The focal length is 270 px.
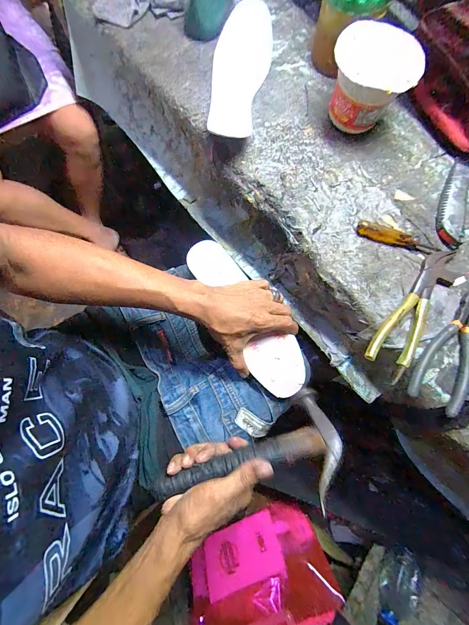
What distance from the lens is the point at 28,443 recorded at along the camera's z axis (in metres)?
0.218

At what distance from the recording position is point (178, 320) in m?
0.493

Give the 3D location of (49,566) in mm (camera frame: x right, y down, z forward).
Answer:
(-138, 189, 203)

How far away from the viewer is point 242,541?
79.2 centimetres

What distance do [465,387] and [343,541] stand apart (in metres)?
0.763

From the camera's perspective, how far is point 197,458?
336 millimetres

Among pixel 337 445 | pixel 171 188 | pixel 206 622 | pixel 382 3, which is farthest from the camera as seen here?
pixel 206 622

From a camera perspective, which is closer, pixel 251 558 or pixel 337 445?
pixel 337 445

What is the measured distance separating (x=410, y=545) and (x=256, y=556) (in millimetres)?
390

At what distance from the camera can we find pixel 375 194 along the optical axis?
40.0 centimetres

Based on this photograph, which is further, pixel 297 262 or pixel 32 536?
pixel 297 262

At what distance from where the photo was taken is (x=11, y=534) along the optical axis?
0.179 m

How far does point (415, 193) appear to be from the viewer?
1.323 ft

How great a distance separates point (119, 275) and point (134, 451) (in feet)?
0.829

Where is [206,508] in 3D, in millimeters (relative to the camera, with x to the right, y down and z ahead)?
(-29, 203, 282)

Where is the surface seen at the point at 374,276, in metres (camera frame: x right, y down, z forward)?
(0.192, -0.050, 0.373)

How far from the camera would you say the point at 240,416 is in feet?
1.389

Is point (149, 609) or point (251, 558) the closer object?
point (149, 609)

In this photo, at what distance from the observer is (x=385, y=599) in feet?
1.935

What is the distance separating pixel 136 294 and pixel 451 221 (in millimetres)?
440

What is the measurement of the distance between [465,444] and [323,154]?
44.0cm

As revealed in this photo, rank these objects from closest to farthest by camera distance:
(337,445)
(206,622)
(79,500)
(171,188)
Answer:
1. (79,500)
2. (337,445)
3. (171,188)
4. (206,622)

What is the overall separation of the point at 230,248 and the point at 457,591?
2.676 ft
